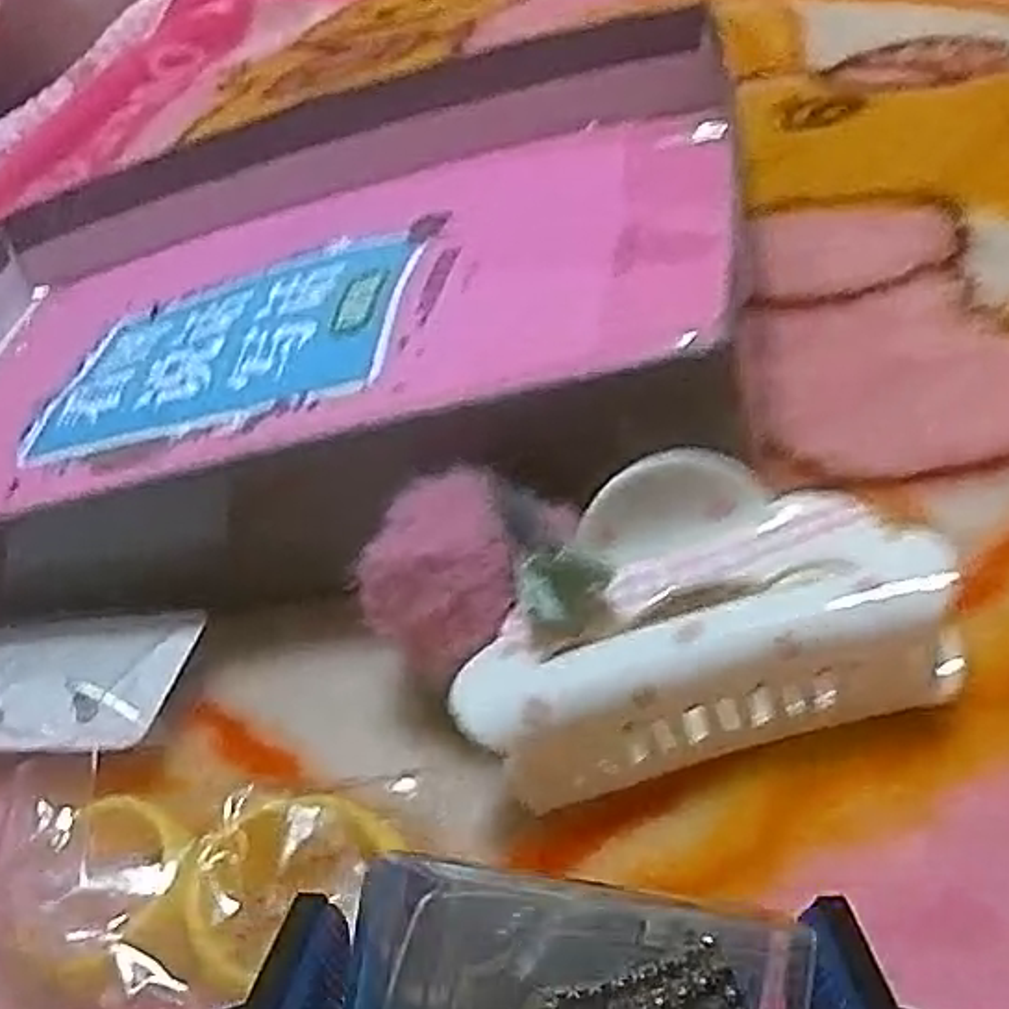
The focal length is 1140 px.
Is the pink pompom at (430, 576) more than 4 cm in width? no
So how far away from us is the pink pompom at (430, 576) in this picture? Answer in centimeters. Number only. 18.1
